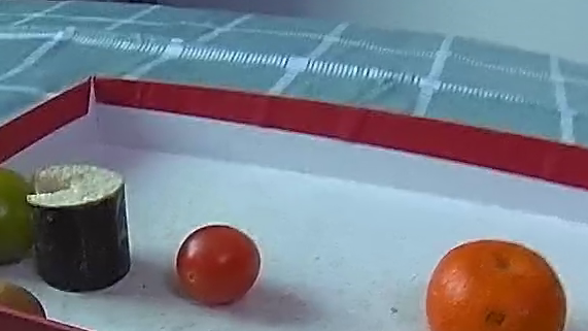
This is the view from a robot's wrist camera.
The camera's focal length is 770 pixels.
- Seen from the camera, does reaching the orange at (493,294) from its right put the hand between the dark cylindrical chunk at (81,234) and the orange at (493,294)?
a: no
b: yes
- a
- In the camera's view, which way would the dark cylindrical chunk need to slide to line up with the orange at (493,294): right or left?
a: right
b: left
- a
